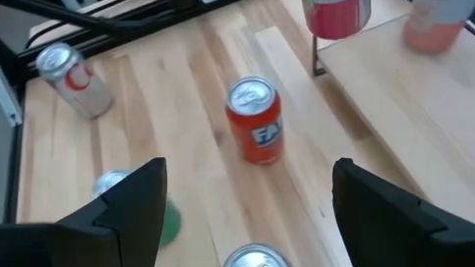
Only counting the approach direction, the silver can at pixel (65, 70) is forward of the fingertip plane by 362 millimetres.
The red can at pixel (253, 106) is located 247 millimetres from the end effector's fingertips.
The left/right displacement of the silver can at pixel (65, 70) relative to the tool tip is 242 millimetres left.
